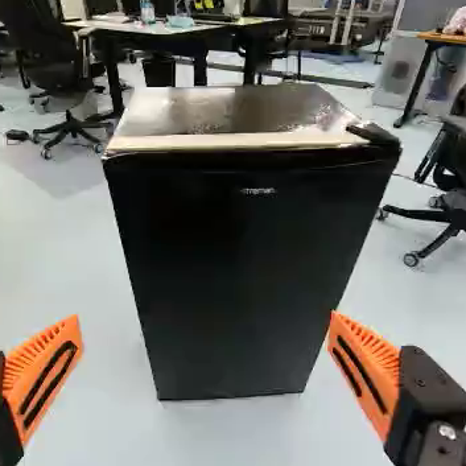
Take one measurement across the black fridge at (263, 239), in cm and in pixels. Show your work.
Real span: about 44.7 cm
Endpoints: (123, 245), (365, 236)
Apparent span = sqrt((365 - 123)^2 + (245 - 236)^2) = 242 px
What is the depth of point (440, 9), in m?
2.51
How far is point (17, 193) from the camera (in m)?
2.01
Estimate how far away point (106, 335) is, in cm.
116.2
